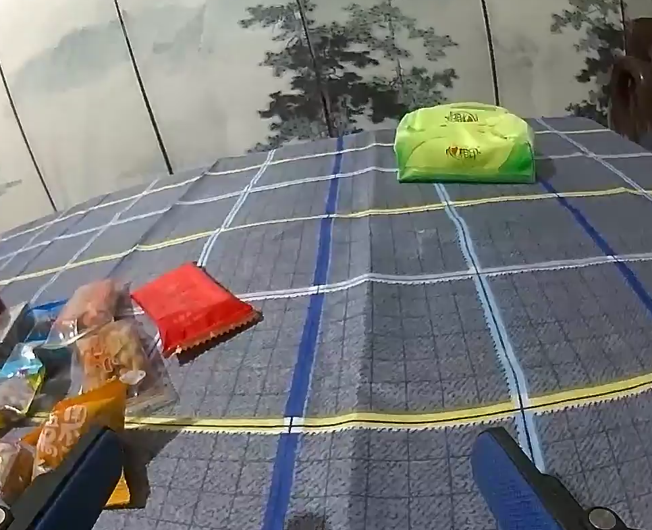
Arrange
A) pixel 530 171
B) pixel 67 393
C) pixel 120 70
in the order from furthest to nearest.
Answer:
pixel 120 70
pixel 530 171
pixel 67 393

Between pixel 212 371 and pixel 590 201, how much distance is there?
329 mm

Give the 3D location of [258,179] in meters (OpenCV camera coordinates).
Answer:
(-0.083, -0.106, 0.504)

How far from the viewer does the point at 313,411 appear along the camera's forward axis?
0.181 m

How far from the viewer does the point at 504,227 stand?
292 millimetres

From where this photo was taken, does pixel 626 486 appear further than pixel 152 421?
No

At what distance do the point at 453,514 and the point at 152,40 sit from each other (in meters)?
1.226

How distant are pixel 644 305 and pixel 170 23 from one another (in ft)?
3.878

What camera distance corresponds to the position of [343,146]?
0.558 metres

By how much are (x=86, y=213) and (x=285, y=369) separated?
22.03 inches

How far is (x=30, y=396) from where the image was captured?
0.201 meters

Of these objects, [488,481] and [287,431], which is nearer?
[488,481]

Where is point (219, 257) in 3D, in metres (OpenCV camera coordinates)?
(-0.088, -0.007, 0.337)

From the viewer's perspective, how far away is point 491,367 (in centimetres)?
18.3

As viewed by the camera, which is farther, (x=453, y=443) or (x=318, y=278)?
(x=318, y=278)

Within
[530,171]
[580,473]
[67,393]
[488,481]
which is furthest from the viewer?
[530,171]

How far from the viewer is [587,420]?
14.3 cm

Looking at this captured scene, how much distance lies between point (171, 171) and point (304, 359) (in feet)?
3.663

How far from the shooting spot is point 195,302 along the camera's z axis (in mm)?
256

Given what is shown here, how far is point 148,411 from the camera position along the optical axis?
198 millimetres

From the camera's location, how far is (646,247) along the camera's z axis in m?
0.237

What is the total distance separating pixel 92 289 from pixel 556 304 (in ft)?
1.086

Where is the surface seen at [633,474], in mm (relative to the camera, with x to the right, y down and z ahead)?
(124, 77, 115)
